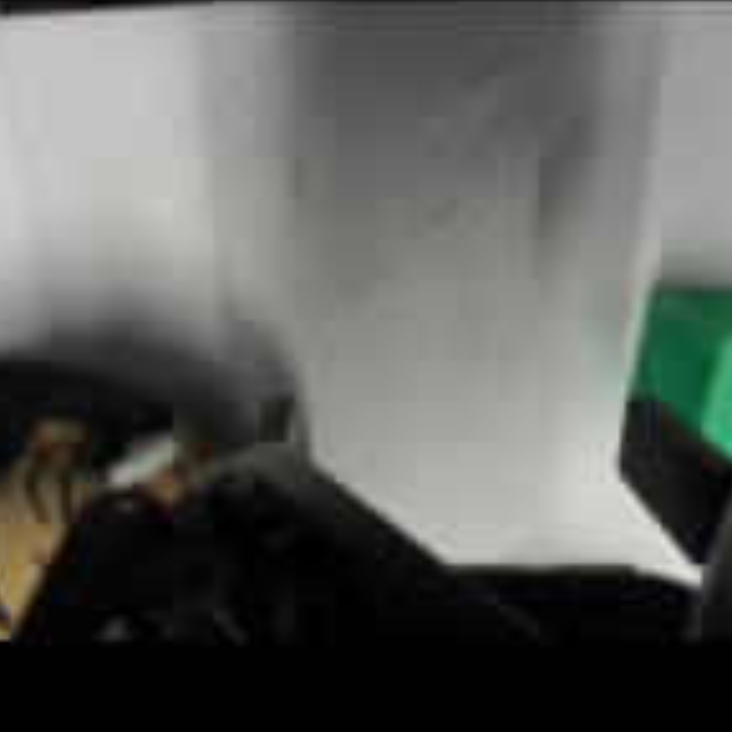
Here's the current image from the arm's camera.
How far is the spot at (551, 332) from where the picture was taken?
Options: 0.146 meters | 0.084 meters | 0.254 meters | 0.443 meters
Answer: 0.254 meters
How far is the spot at (460, 490) from where the picture was taken?
Options: 0.577 meters | 0.279 meters
Answer: 0.279 meters
How far is the spot at (155, 221) from where the picture was taken?
Options: 0.234 meters | 0.478 meters
Answer: 0.234 meters
How far is the spot at (43, 277) from where the picture was taken?
Options: 0.240 meters | 0.026 meters | 0.055 meters | 0.115 meters
Answer: 0.240 meters
How far is the spot at (88, 429) from where the picture was taken?
Options: 0.379 meters | 0.254 meters
Answer: 0.254 meters
